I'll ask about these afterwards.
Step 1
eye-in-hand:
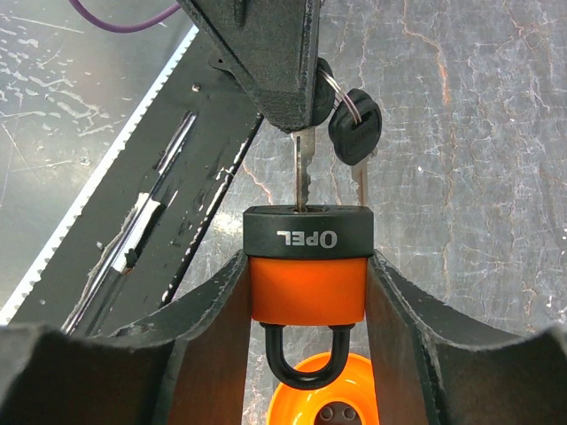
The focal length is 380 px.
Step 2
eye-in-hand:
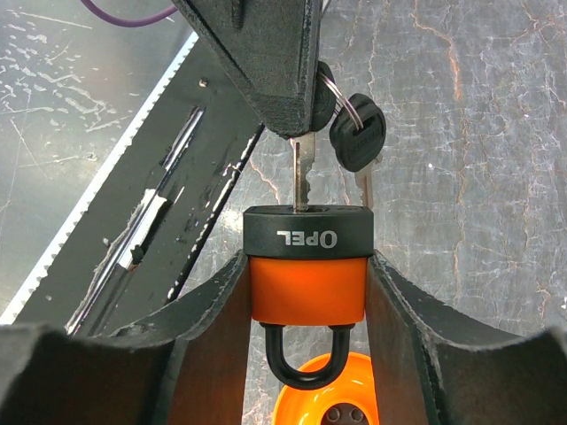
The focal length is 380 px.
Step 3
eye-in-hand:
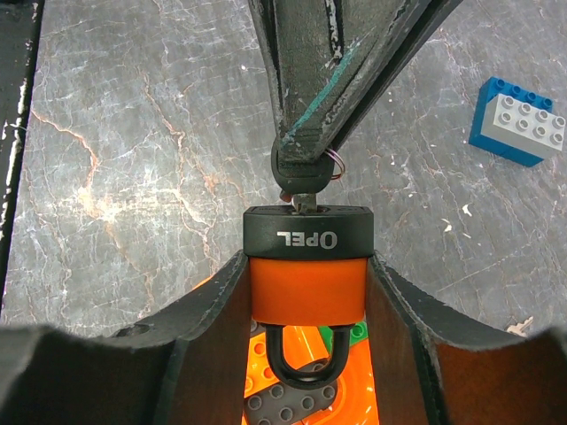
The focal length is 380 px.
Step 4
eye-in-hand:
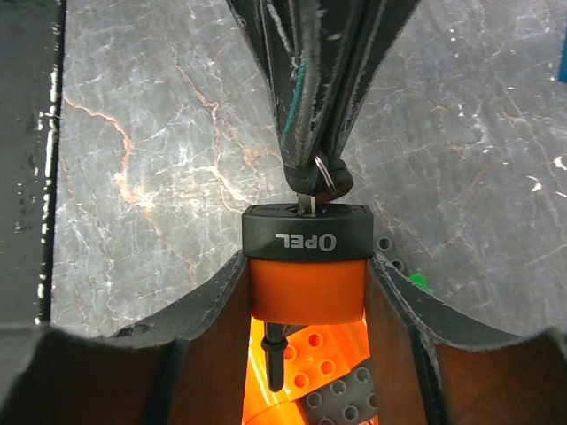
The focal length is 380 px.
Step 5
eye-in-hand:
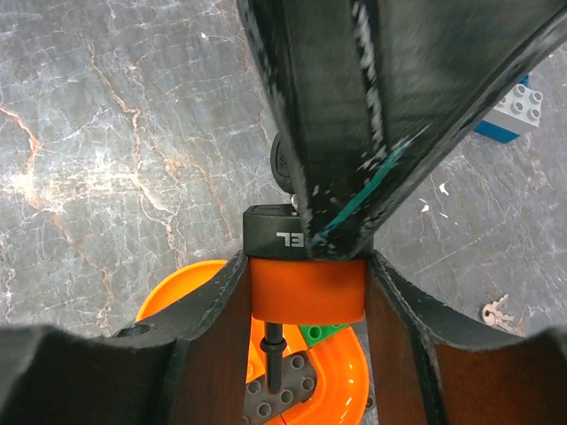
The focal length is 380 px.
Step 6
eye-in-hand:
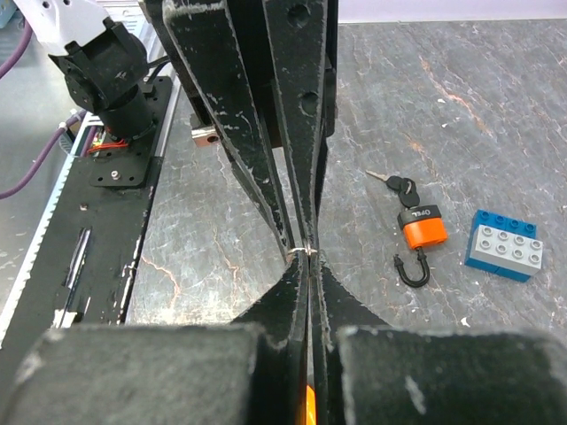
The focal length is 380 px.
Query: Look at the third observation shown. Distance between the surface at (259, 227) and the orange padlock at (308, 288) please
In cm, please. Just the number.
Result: 2.7
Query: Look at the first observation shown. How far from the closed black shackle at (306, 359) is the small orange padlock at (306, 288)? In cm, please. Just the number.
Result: 15.5
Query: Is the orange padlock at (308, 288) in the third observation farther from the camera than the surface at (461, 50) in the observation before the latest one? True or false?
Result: true
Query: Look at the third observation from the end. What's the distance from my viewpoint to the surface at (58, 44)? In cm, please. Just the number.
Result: 29.9
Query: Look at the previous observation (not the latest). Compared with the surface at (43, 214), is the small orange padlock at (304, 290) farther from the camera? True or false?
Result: false
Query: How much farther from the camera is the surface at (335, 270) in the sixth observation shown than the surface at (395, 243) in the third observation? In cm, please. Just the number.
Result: 10.9
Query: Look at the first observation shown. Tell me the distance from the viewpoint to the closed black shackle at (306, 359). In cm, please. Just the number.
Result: 26.6
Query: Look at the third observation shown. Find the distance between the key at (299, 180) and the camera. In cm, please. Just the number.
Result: 13.4
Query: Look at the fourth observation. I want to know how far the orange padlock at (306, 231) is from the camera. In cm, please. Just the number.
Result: 12.6
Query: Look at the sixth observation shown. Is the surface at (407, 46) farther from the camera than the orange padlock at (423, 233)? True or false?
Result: true
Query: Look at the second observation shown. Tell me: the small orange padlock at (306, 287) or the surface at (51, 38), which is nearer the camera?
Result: small orange padlock at (306, 287)
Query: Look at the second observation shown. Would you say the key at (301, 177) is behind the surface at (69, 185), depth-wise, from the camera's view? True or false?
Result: false
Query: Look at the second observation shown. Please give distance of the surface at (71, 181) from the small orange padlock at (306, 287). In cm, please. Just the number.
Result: 32.9
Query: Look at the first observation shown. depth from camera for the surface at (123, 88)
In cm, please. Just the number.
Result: 42.2
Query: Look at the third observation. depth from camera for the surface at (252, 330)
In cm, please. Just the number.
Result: 25.0
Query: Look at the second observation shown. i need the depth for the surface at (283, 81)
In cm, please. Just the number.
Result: 11.9
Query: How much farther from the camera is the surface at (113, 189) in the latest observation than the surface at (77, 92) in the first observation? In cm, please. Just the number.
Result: 6.6
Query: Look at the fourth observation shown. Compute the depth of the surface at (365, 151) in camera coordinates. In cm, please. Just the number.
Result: 26.3
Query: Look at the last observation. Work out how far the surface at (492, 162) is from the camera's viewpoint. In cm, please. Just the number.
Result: 46.7
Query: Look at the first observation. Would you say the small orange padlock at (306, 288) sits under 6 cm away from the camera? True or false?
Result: false
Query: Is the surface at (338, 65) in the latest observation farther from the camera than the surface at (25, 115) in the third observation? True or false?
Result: true
